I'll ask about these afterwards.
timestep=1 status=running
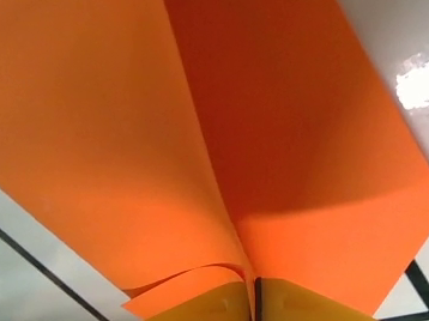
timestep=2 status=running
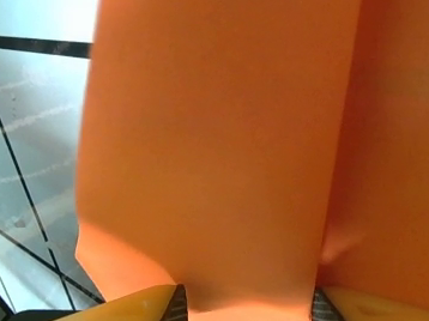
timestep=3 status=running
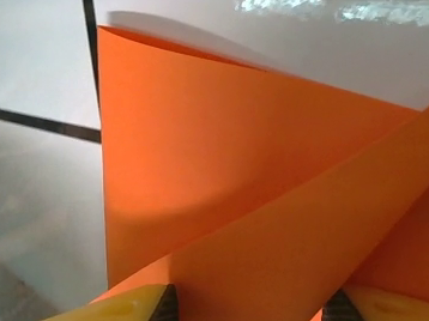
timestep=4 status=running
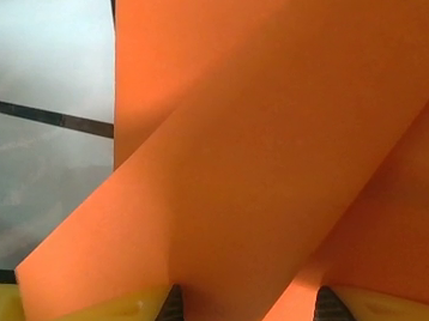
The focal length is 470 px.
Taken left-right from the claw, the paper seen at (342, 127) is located 1.2 centimeters to the right.
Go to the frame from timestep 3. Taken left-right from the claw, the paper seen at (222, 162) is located 0.7 centimeters to the left.
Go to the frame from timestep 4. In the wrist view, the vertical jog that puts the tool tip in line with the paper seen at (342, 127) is 4.3 centimeters up.
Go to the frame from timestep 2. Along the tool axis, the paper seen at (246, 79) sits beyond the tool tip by 1.0 centimeters.
